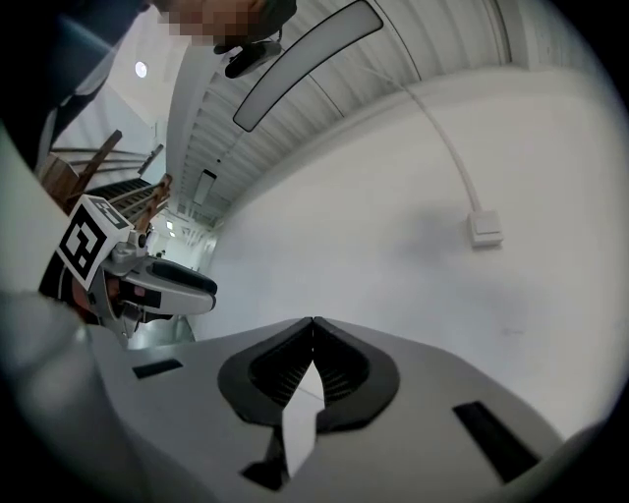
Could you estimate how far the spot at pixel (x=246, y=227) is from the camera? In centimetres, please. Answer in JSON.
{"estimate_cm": 146.9}
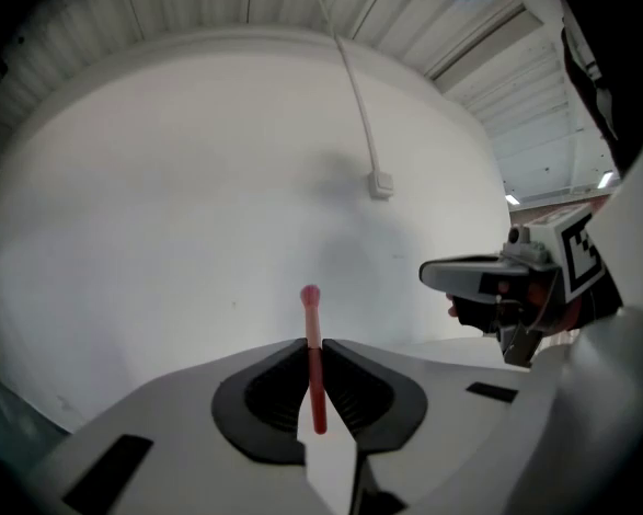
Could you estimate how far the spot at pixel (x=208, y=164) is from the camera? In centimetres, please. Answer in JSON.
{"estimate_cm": 39.6}
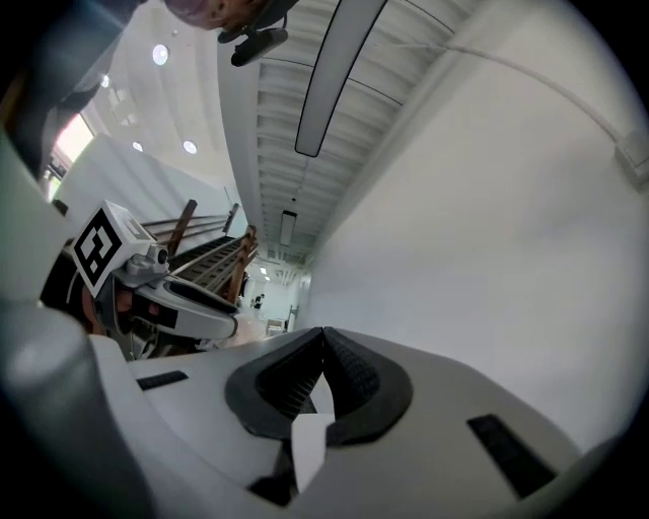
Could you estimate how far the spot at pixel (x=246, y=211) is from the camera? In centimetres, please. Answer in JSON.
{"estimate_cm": 220.6}
